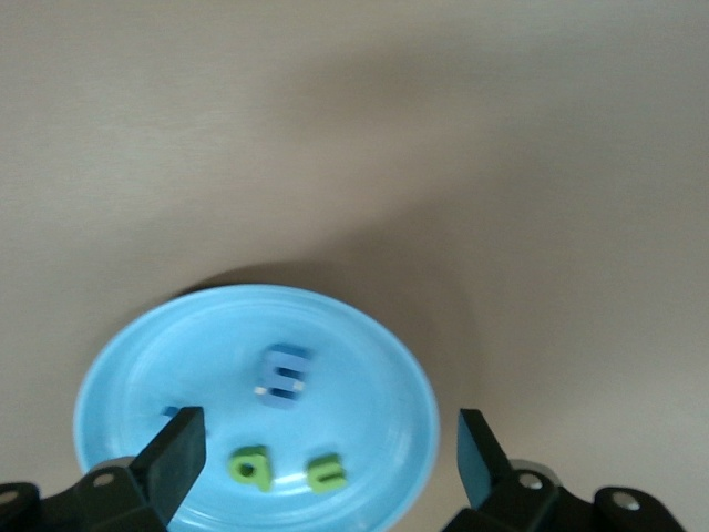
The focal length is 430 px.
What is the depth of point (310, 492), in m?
0.28
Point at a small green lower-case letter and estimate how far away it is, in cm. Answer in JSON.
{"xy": [326, 473], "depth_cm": 27.1}
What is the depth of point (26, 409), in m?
0.25
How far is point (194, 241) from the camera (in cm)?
22.5
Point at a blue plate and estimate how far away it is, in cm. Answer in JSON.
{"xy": [321, 415], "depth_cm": 26.4}
